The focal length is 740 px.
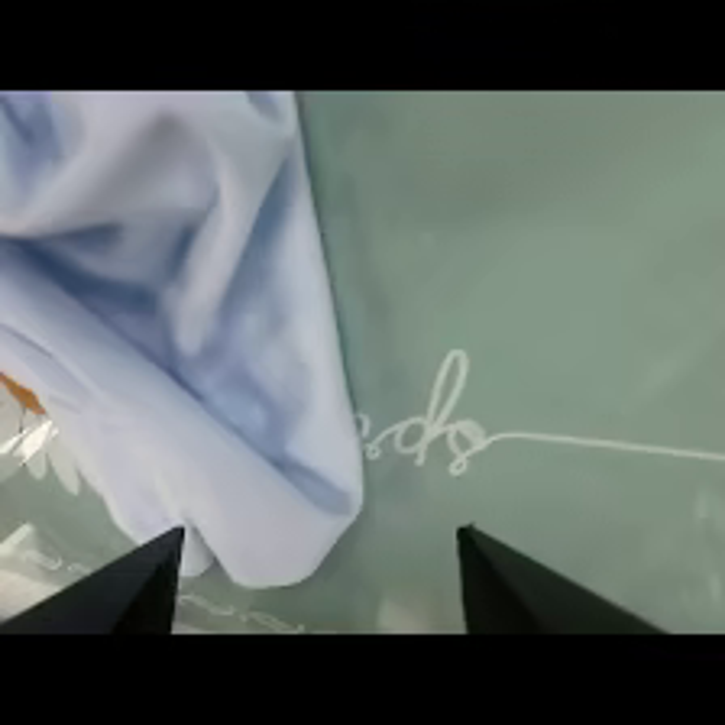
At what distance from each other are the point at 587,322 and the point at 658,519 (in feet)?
0.226

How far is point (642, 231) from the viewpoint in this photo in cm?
18.8

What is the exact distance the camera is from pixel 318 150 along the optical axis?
0.702ft

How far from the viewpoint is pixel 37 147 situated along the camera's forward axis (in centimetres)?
25.2

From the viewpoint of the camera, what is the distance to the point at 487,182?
0.199 meters

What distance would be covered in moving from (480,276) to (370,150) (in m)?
0.047

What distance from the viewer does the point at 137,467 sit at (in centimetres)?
31.9

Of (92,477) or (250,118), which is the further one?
(92,477)

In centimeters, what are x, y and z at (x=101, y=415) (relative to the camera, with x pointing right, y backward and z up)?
(-8.9, -31.0, -0.5)

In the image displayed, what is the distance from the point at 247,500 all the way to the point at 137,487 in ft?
0.189

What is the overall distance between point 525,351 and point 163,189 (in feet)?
0.414

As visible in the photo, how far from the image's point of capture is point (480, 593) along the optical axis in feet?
0.585

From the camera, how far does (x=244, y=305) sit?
25.5 centimetres

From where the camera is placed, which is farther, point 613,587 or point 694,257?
point 613,587

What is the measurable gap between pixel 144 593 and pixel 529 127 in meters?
0.146

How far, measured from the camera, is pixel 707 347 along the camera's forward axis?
0.196 m

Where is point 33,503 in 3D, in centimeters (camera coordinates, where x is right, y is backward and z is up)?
(-14.9, -39.4, -5.3)

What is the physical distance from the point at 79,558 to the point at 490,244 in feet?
0.974

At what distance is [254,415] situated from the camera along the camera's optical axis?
0.282 m

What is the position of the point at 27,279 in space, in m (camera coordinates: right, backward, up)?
(-0.111, -0.288, 0.048)

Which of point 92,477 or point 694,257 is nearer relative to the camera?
point 694,257
